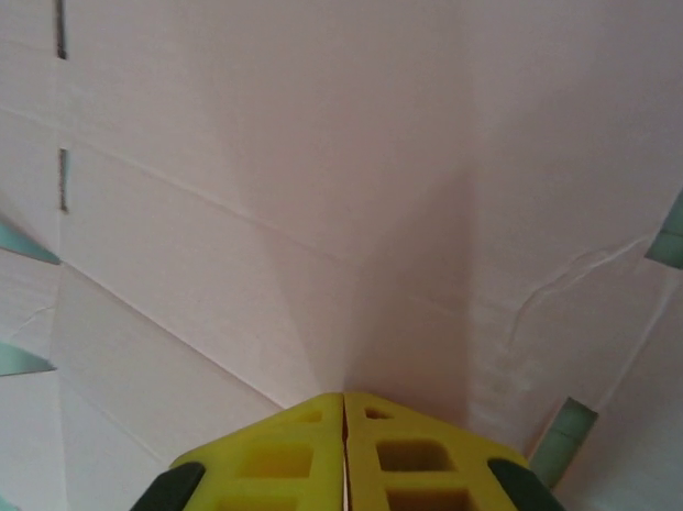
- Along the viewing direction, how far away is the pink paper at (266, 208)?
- Depth: 0.094 m.
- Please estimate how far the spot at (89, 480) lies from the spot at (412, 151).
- My estimate is 0.179 m.
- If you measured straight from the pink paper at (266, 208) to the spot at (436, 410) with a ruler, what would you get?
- The distance is about 0.054 m.
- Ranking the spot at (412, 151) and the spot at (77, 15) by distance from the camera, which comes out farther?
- The spot at (77, 15) is the more distant one.
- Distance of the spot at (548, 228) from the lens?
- Close to 0.068 m.
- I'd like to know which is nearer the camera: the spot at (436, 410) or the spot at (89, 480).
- The spot at (436, 410) is nearer.
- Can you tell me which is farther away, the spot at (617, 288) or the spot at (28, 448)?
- Looks like the spot at (28, 448).
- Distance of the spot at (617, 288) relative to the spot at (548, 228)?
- About 0.013 m, straight-line.
